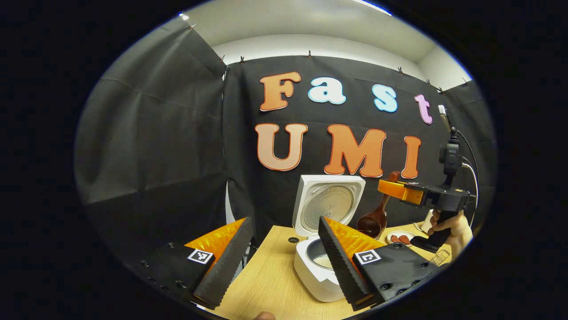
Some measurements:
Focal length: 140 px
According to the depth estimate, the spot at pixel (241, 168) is 88.0 cm from the camera.
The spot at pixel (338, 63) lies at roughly 69.6 cm from the camera.
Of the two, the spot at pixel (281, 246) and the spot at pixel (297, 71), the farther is the spot at pixel (297, 71).
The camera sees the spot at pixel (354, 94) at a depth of 68.3 cm.
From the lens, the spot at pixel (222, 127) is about 85.1 cm away.
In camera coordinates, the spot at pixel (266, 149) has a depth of 82.1 cm.
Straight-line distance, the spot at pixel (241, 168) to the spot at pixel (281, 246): 58.1 cm.
